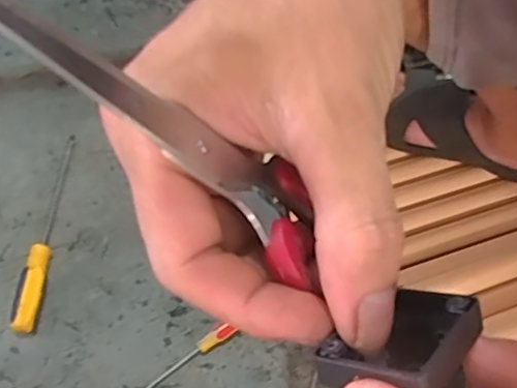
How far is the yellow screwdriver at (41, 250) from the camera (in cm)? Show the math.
Edges: (72, 135), (19, 334)
Real size parallel to the image plane ~ 20.2 cm
Apparent size = sqrt((72 - 19)**2 + (334 - 135)**2) = 206 px
Focal length ~ 620 px
Distance from the camera = focal length * real size / apparent size = 620 * 20.2 / 206 = 60.8 cm
